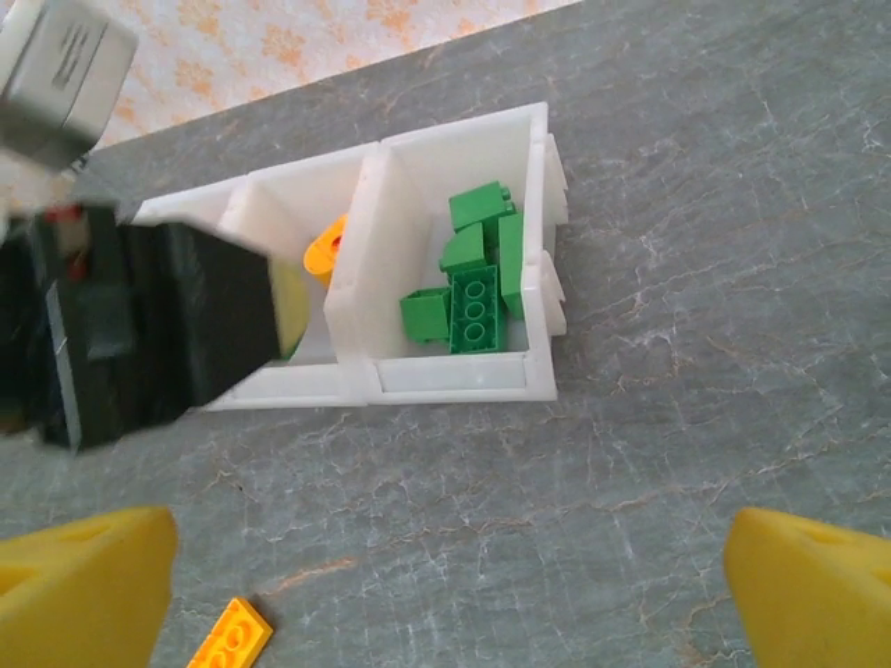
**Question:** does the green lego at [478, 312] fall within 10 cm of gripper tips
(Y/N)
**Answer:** N

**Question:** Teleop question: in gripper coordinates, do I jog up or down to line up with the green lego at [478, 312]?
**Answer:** down

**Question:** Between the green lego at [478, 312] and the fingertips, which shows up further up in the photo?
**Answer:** the green lego at [478, 312]

